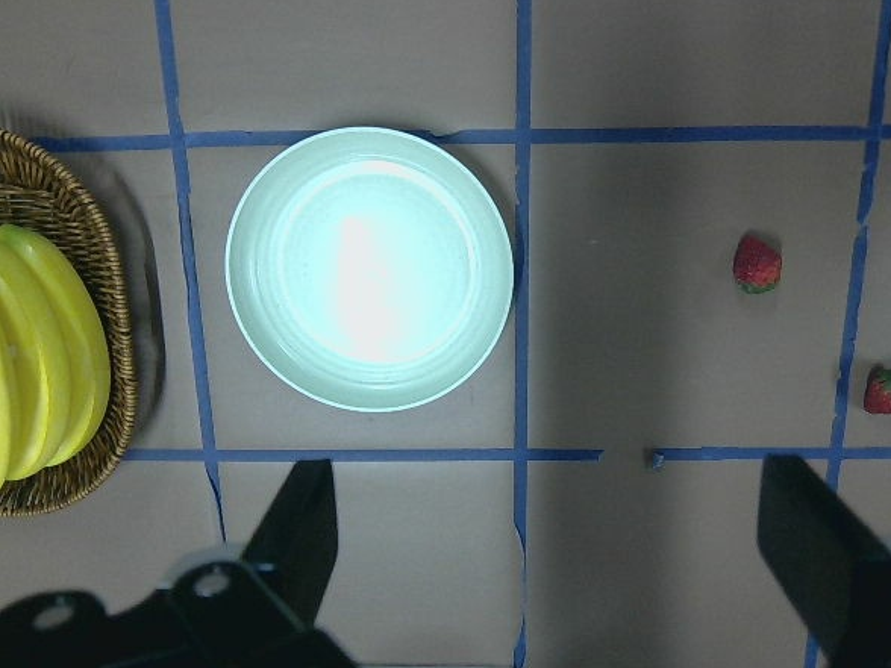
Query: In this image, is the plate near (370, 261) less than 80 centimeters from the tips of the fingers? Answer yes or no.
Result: Yes
